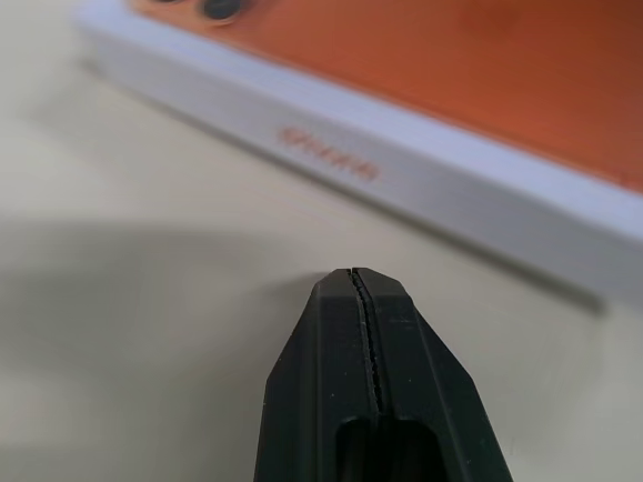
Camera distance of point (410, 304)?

about 74 mm

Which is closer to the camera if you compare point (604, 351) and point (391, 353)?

point (391, 353)

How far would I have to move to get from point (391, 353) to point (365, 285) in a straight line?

about 18 mm

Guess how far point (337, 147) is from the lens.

about 99 mm

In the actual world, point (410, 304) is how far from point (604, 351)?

about 64 mm

